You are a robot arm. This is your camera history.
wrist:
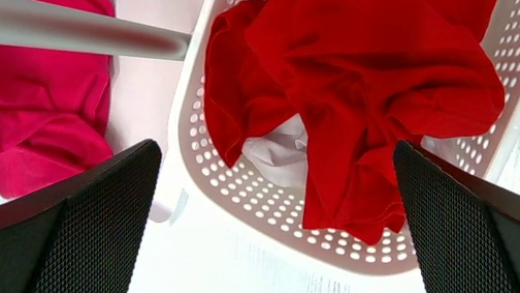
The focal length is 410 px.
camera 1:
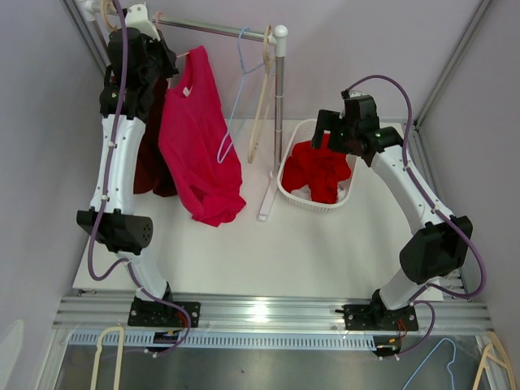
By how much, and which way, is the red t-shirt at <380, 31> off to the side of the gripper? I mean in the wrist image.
6 cm right
